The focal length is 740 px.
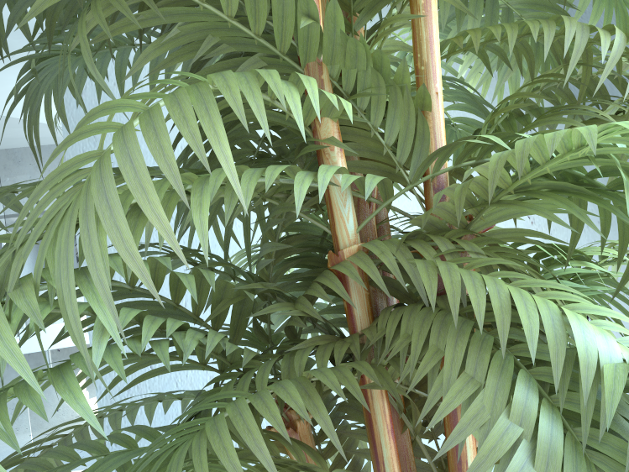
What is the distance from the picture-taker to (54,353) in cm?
165

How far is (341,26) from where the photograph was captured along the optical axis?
0.60 m

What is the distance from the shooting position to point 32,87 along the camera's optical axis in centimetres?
89

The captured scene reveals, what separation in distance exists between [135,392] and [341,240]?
3.79 ft

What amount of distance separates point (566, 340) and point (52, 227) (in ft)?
1.07

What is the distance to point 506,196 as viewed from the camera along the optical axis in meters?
0.62

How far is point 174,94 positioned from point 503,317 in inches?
10.2

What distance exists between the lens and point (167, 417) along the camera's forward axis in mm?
1665

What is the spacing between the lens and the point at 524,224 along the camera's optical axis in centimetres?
188

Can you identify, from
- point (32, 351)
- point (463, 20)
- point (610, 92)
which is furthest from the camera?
point (610, 92)

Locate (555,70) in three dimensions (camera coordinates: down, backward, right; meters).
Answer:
(-0.17, -0.75, 0.24)

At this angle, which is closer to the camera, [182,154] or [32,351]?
[182,154]

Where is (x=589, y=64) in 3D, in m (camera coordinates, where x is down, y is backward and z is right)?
(-0.17, -0.72, 0.27)

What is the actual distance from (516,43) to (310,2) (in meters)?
0.28

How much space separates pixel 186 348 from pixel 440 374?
0.63ft

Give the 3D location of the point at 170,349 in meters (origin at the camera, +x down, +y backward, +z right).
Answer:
(0.26, -1.68, -0.32)

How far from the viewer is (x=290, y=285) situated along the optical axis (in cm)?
78

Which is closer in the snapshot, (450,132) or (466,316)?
(466,316)

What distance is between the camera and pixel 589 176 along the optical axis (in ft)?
2.07

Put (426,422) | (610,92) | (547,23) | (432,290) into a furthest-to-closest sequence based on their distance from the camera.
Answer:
(610,92) > (426,422) > (547,23) > (432,290)

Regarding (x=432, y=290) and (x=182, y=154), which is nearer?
(x=432, y=290)

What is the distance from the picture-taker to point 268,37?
640mm

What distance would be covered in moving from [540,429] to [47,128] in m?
1.49
